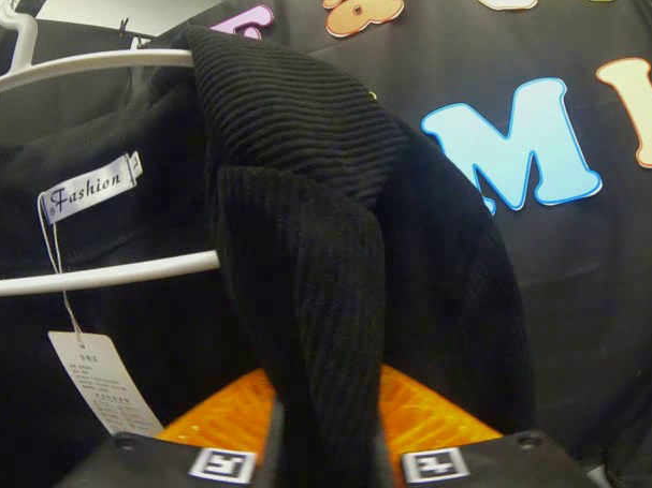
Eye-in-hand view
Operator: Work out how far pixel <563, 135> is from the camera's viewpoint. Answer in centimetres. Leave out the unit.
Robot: 57.7
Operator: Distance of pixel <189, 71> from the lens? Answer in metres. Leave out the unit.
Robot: 0.113
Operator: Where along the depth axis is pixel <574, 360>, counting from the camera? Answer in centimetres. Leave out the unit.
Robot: 59.4
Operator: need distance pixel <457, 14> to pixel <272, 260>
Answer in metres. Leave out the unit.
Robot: 0.929
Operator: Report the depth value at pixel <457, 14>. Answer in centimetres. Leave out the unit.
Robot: 64.2
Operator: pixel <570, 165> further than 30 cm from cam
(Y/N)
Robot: Y.
